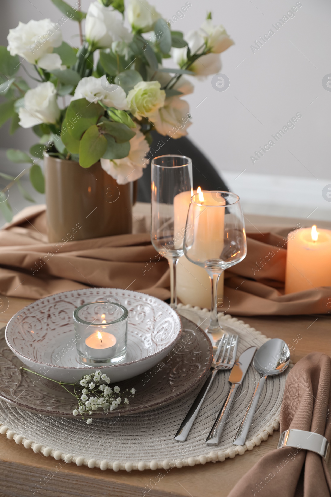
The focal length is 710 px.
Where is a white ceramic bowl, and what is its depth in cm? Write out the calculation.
Position in the image: (57, 334)
Opposite edges: (5, 337), (181, 328)
Size in the image = √((181 - 5)² + (337 - 328)²) = 176 px
Physical size ≈ 21.7 cm
Depth = focal length · physical size / size in the image = 710 · 21.7 / 176 = 87.5 cm
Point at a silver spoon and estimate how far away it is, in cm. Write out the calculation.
Position in the image: (266, 368)
Opposite edges: (236, 445), (279, 338)
Size in the image = √((279 - 236)² + (445 - 338)²) = 115 px
Physical size ≈ 13.9 cm
Depth = focal length · physical size / size in the image = 710 · 13.9 / 115 = 85.8 cm
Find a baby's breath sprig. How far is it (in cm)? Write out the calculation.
Position in the image: (93, 393)
Opposite edges: (20, 369), (128, 401)
Size in the image = √((128 - 20)² + (401 - 369)²) = 113 px
Physical size ≈ 12.1 cm
Depth = focal length · physical size / size in the image = 710 · 12.1 / 113 = 76.0 cm
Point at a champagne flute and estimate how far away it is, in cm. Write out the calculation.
Position in the image: (170, 209)
Opposite edges: (170, 155), (170, 304)
Size in the image = 304 - 155 = 149 px
Physical size ≈ 19.8 cm
Depth = focal length · physical size / size in the image = 710 · 19.8 / 149 = 94.3 cm
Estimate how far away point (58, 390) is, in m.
0.798
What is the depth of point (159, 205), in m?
0.947
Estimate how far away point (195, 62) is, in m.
1.058
